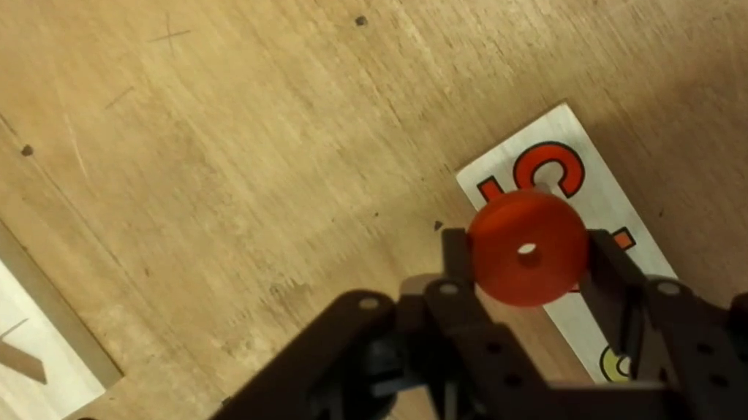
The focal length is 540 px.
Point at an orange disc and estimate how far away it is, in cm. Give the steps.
Position in the image: (526, 283)
Endpoints: (523, 191), (536, 307)
Size in pixels = sqrt((536 - 523)^2 + (307 - 191)^2) = 117 px
Real size ≈ 3.6 cm
Depth = focal length * real size / size in pixels = 540 * 3.6 / 117 = 16.6 cm
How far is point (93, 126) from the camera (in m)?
0.245
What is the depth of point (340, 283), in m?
0.251
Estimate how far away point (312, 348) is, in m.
0.103
